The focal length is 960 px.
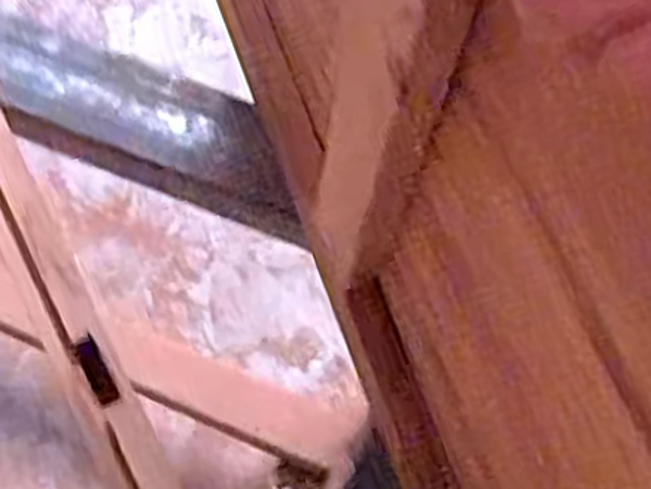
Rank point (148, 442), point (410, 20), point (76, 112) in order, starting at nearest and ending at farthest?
point (410, 20) → point (76, 112) → point (148, 442)

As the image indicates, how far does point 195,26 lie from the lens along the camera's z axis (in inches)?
54.15

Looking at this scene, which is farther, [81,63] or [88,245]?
[88,245]

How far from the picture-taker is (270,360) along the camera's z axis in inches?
46.30

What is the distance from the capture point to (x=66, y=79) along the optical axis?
0.505 m

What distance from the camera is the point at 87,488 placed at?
1.083 metres

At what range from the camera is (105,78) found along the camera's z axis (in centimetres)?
50.7

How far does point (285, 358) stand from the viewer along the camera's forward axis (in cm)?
117.9

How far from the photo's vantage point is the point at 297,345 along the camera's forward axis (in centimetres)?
119.1

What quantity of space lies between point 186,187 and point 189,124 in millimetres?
33

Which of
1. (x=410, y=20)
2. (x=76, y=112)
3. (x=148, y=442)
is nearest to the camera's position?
(x=410, y=20)

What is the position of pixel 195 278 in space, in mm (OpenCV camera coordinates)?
(-167, 43, 1225)

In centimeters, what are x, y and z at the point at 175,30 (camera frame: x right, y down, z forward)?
(-21.7, -30.7, 137.4)

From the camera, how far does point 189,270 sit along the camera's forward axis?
1229 millimetres

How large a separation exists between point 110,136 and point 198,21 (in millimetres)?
916

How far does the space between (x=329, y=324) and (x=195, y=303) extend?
0.560ft

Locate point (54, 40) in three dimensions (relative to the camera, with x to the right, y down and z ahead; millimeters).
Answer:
(-148, -111, 514)

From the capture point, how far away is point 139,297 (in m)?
1.199

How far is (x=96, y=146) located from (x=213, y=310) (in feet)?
2.345

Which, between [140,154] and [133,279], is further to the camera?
[133,279]

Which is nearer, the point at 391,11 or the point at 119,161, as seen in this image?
the point at 391,11

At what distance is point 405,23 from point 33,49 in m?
0.308
